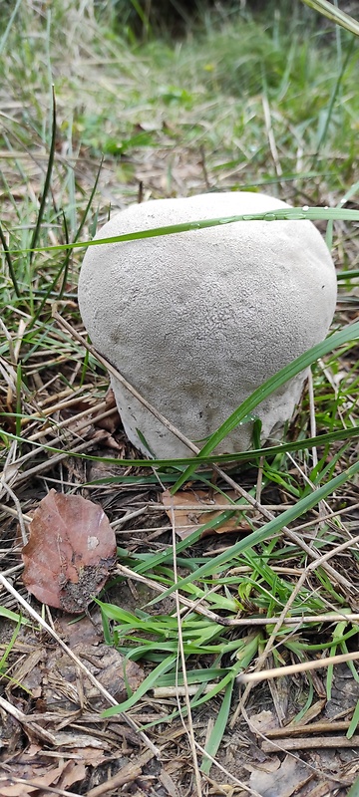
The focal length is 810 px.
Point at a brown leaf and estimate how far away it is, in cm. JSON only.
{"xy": [68, 552], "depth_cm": 37.2}
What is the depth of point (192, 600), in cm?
35.8
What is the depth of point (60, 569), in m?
0.367
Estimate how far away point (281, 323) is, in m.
0.360
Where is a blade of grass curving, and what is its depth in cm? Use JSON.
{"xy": [46, 180], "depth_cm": 46.9}
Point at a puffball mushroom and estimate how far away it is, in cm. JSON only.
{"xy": [204, 314], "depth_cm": 35.2}
